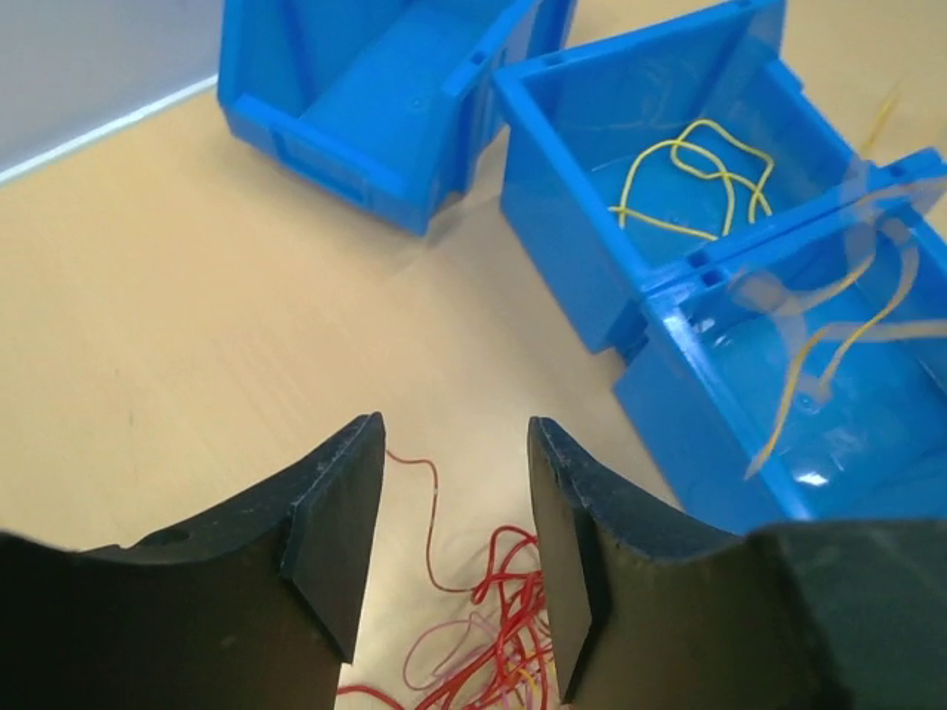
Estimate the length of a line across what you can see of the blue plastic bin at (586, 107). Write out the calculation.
True size ≈ 22.5 cm
Opposite edges: (515, 229), (804, 97)
Size in the image = √((804 - 515)² + (229 - 97)²) = 318 px
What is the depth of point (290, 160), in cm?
37.8
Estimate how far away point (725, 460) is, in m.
0.269
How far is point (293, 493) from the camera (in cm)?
9.3
